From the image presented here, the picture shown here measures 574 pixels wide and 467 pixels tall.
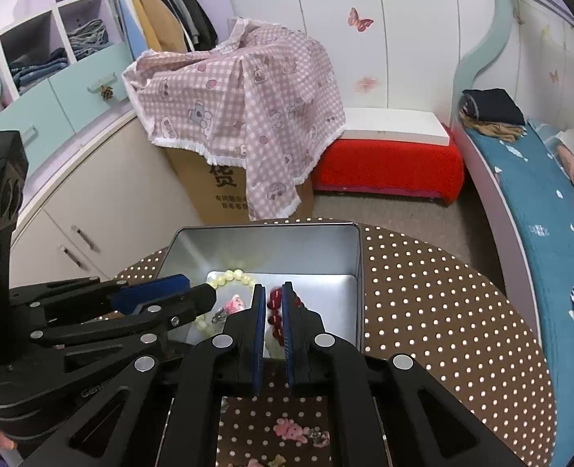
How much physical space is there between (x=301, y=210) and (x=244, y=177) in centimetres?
32.2

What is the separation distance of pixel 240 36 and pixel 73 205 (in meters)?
1.02

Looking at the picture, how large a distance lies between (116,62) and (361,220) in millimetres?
1282

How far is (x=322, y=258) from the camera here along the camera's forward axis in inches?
7.77

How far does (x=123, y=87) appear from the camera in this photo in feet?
2.20

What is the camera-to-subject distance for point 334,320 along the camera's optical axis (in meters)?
0.19

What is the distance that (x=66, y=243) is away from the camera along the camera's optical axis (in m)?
0.50

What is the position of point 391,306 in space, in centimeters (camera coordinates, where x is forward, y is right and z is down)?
(18.7, 8.6, 6.0)

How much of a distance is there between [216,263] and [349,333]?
0.433 feet

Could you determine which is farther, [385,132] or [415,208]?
[415,208]

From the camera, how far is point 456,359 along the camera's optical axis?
142 mm

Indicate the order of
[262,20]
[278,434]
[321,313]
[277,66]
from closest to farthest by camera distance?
[278,434] < [321,313] < [277,66] < [262,20]

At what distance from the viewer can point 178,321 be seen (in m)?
0.11

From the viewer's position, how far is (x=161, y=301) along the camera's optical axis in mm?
117

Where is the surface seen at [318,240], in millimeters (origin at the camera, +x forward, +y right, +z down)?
(180, 23, 5)

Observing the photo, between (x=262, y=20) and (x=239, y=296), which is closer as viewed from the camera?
(x=239, y=296)

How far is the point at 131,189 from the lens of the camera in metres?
0.73

